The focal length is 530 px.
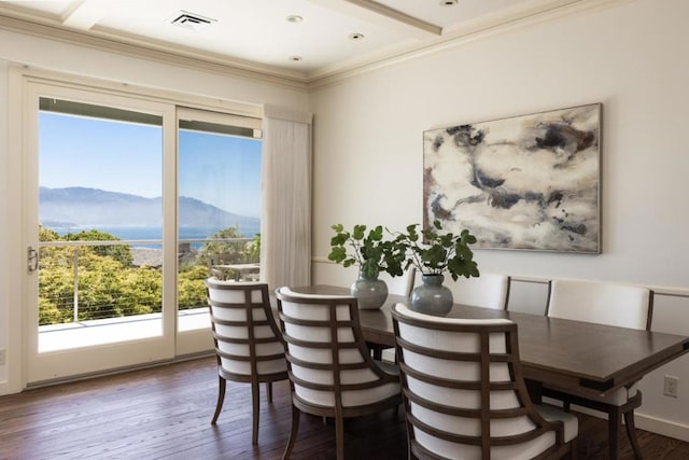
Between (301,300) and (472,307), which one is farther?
(472,307)

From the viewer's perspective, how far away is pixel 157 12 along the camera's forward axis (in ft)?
12.2

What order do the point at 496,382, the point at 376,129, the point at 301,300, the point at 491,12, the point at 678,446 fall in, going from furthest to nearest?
the point at 376,129 > the point at 491,12 > the point at 678,446 > the point at 301,300 > the point at 496,382

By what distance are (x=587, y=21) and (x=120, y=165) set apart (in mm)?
3692

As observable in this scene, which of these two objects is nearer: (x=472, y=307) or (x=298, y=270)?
(x=472, y=307)

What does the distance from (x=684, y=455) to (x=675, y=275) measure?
97cm

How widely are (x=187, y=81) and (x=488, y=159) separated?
2655 millimetres

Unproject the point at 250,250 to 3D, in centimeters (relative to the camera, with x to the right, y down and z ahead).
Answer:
(-94, 20, 525)

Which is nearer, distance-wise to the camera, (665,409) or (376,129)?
(665,409)

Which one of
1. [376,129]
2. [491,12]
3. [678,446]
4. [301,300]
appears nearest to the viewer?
[301,300]

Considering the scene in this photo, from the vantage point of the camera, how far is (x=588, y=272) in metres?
3.39

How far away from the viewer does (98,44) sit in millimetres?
4102

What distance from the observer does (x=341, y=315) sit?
2.39 m

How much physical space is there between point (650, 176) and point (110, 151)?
13.1ft

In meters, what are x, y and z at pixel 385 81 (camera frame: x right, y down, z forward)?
(0.37, -1.33, 4.73)

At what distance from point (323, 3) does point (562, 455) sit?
2855mm

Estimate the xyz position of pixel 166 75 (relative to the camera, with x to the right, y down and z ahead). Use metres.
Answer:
(-1.51, -1.31, 4.48)

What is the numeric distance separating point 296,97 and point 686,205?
3628 mm

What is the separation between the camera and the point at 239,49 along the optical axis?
14.9 feet

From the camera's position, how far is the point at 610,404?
2.42 metres

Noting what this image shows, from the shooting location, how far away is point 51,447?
2.91m

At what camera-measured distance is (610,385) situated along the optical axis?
1.79 m

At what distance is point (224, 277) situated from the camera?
5090 millimetres
